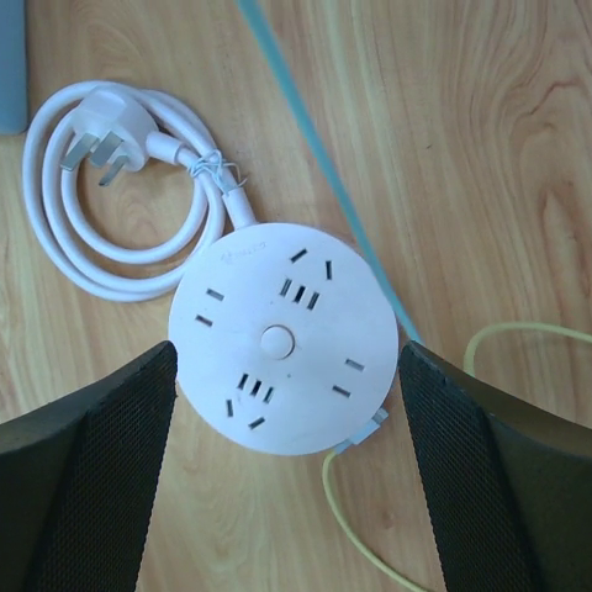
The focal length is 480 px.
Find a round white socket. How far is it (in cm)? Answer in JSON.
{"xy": [285, 332], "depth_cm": 19.9}
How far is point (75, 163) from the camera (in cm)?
20.7
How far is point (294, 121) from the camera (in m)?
0.217
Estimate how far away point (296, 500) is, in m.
0.238
